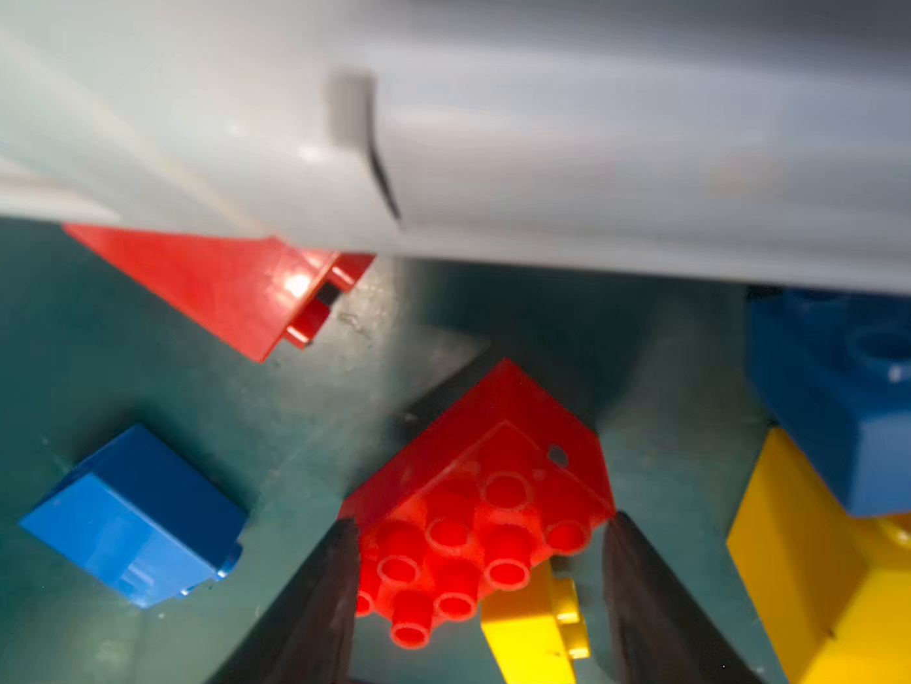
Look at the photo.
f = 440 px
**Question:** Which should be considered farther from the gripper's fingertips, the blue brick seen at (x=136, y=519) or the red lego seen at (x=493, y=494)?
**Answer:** blue brick

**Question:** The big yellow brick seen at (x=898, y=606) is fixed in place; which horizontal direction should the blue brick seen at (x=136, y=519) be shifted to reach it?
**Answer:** right

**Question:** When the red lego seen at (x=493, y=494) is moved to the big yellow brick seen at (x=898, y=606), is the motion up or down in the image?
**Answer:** down

